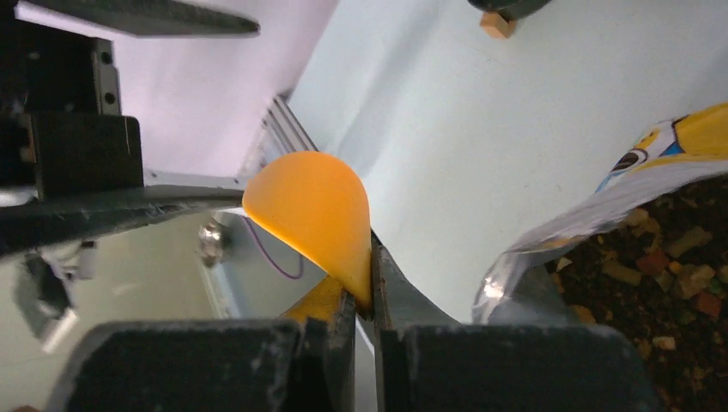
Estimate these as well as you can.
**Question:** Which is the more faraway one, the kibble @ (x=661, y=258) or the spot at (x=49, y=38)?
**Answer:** The kibble @ (x=661, y=258)

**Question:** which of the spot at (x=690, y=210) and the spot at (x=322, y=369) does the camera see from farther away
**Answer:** The spot at (x=690, y=210)

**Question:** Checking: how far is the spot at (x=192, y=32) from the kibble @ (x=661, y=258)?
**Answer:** 31.5 centimeters

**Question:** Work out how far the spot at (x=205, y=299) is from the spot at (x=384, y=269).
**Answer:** 108.0 centimeters

